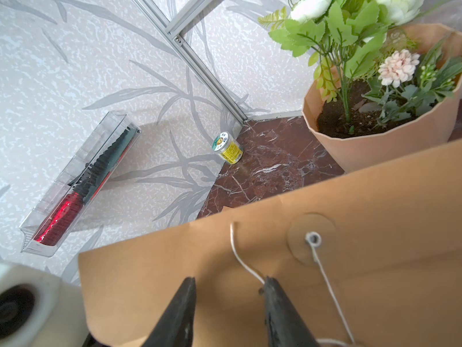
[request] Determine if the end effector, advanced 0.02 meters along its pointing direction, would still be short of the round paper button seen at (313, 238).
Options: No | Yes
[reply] No
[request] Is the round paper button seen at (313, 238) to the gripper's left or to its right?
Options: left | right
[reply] right
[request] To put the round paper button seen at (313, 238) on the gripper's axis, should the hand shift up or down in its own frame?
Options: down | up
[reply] up
